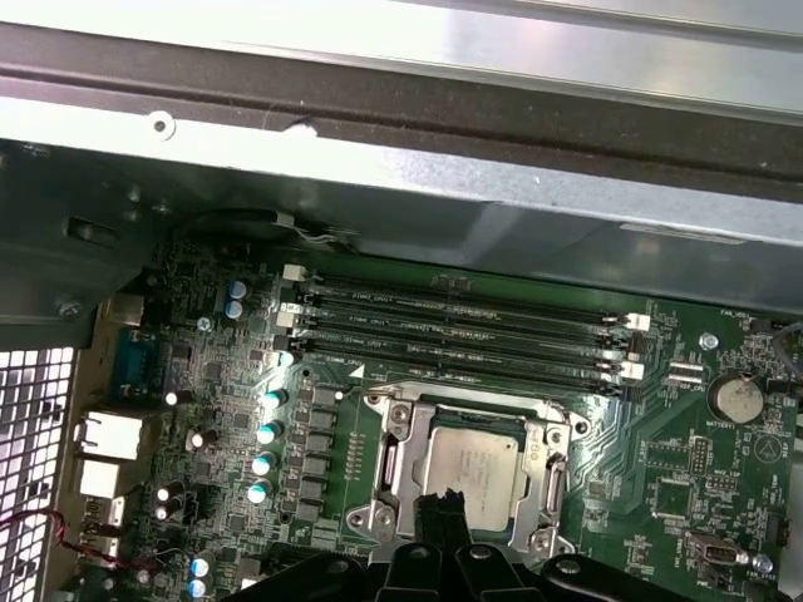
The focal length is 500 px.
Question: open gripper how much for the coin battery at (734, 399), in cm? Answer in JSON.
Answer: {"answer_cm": 2.4}

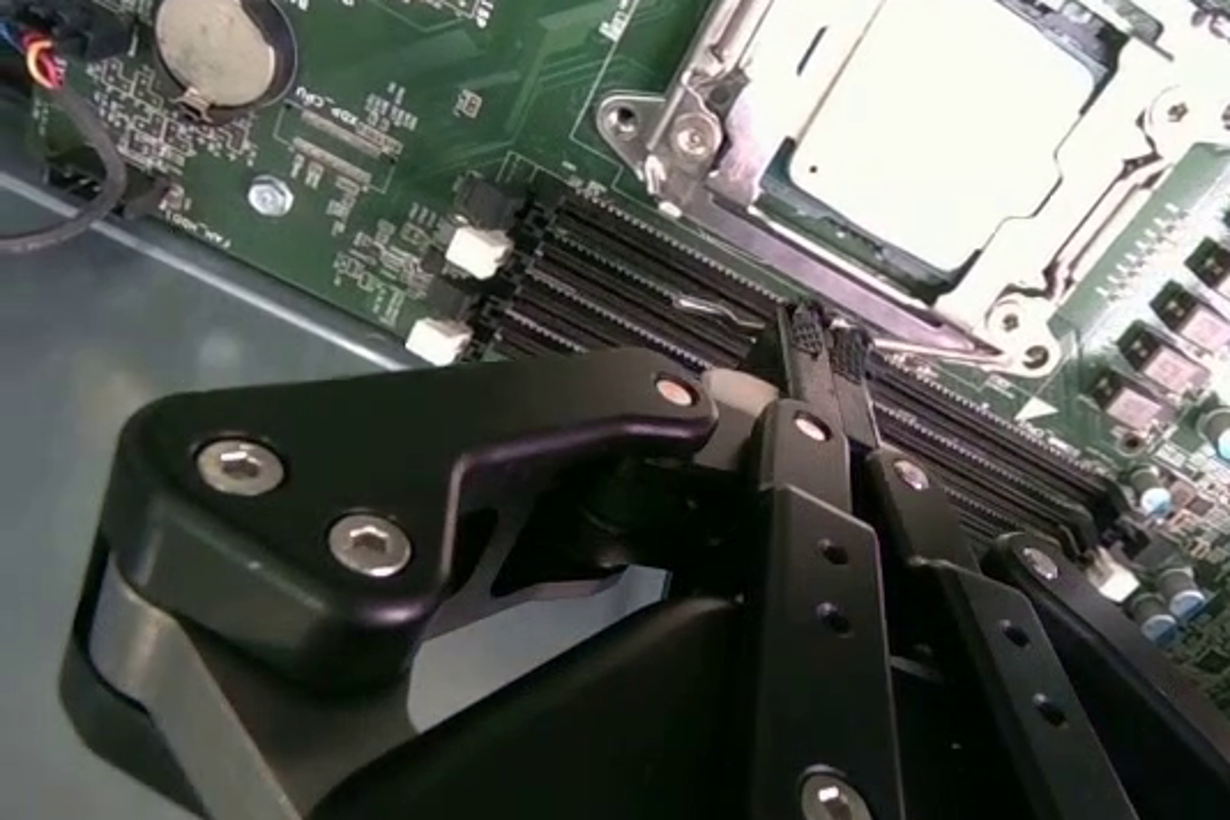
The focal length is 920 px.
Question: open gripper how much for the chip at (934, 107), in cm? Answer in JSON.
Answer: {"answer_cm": 4.3}

